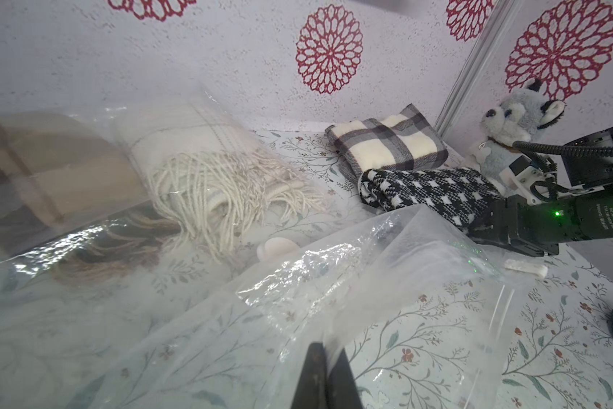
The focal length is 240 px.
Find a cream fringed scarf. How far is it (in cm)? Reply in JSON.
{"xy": [213, 178], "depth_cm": 31.5}
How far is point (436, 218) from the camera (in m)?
0.40
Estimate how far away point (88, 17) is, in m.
0.38
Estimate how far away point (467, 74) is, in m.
0.72
